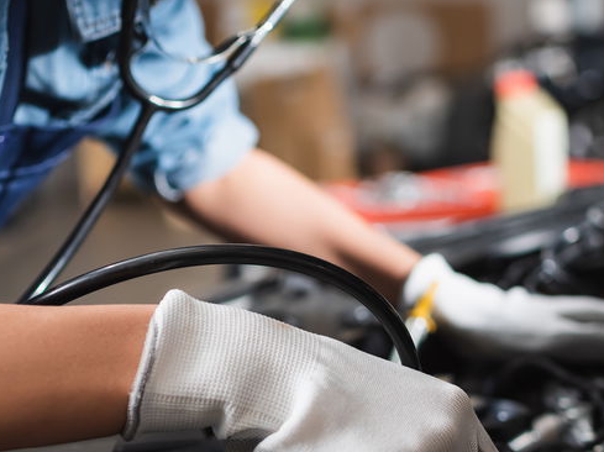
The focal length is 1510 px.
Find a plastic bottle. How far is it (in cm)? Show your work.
Pixel: (528, 141)
Edges: (519, 69), (535, 206)
Apparent size = sqrt((535 - 519)**2 + (206 - 69)**2) = 138 px
Physical size ~ 19.0 cm
Distance from the camera = focal length * physical size / apparent size = 1510 * 19.0 / 138 = 207.9 cm
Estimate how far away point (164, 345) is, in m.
0.716
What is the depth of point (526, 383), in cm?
102.9
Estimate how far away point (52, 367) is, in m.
0.688
